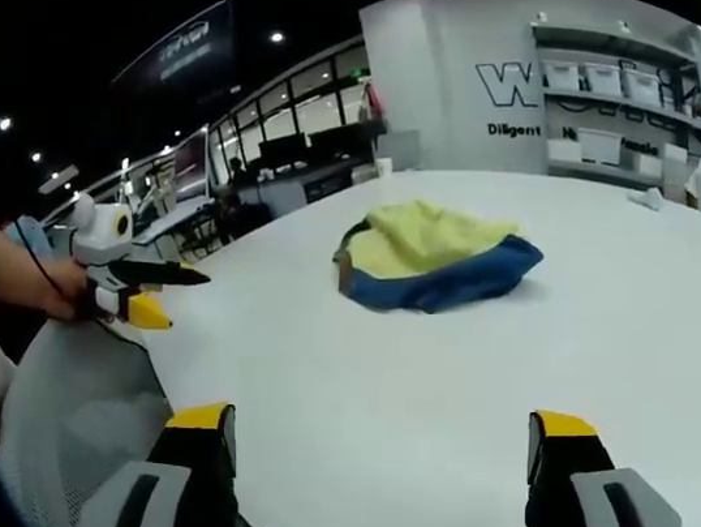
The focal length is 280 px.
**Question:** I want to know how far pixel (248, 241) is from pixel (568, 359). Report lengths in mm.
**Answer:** around 724 millimeters

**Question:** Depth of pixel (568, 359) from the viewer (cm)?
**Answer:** around 17.5 centimeters

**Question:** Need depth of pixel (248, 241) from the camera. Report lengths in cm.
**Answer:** around 71.0 centimeters

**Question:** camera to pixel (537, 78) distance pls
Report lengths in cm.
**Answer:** around 131.3 centimeters

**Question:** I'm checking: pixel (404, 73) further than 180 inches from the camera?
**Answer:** nope

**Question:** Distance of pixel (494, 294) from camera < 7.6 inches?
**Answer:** nope

